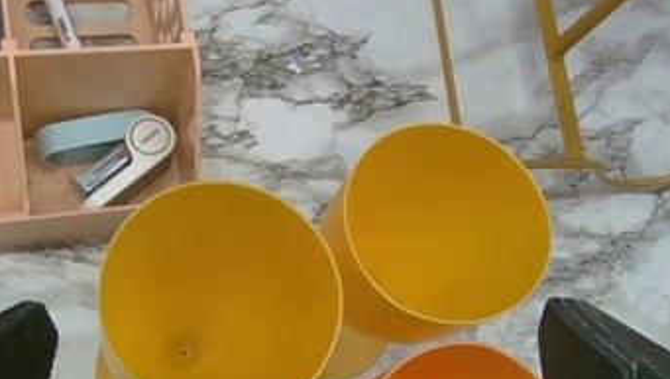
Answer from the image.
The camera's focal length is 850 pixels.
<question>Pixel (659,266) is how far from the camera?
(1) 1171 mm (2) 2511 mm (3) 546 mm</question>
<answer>3</answer>
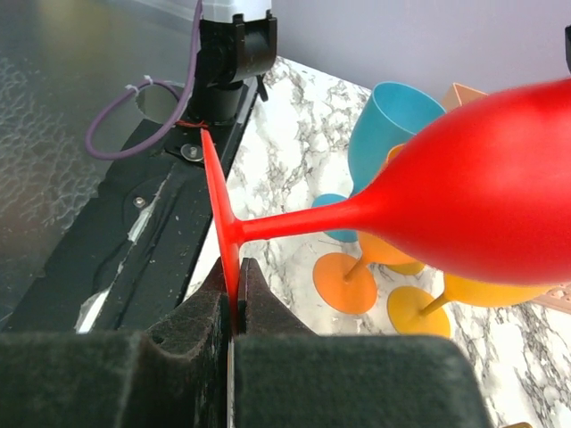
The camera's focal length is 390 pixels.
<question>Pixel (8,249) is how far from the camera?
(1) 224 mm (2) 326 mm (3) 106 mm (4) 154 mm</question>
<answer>2</answer>
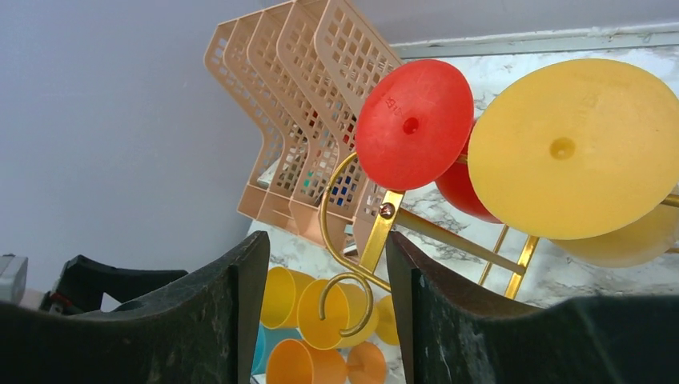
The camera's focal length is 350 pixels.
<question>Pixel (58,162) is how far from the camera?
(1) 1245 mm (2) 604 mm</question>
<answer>2</answer>
